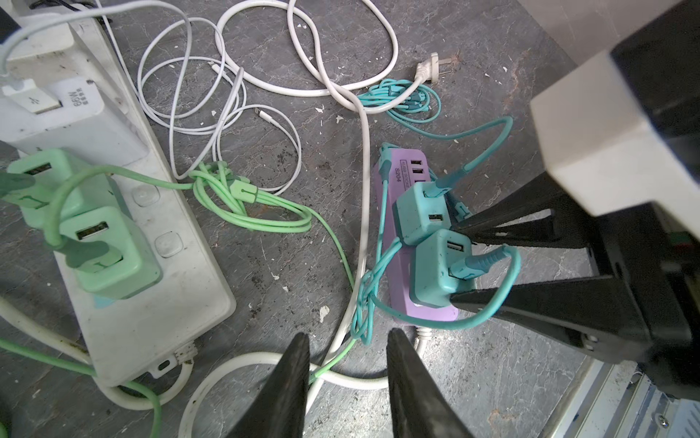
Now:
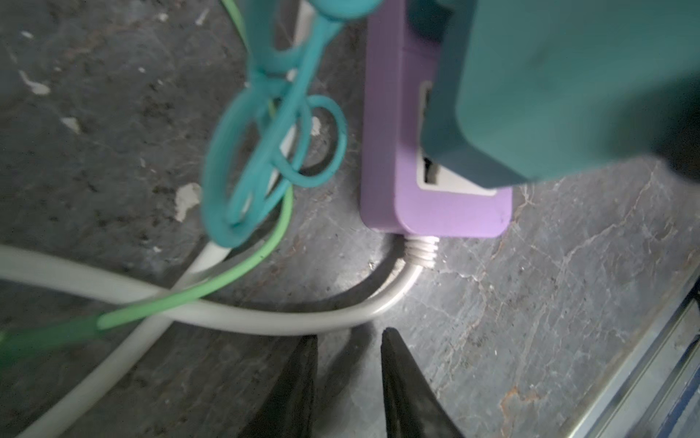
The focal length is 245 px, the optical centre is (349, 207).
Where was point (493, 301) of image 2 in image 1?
[470, 353]
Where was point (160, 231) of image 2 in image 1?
[315, 327]
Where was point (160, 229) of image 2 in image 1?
[315, 327]
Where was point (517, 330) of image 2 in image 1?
[489, 371]
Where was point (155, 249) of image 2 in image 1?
[314, 335]
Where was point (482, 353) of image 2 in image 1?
[470, 386]
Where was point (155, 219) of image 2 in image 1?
[313, 323]
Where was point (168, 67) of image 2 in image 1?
[313, 261]
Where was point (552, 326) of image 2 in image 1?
[512, 368]
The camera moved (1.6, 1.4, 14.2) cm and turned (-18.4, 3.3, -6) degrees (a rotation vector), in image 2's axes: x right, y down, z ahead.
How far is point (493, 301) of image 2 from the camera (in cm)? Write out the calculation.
Match in image 1: (470, 353)
Lens distortion: small, but non-square pixels can throw off triangulation
Depth ≈ 12.6 cm
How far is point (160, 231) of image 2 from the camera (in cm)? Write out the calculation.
Match in image 1: (315, 327)
Lens distortion: small, but non-square pixels can throw off triangulation
Depth ≈ 8.3 cm
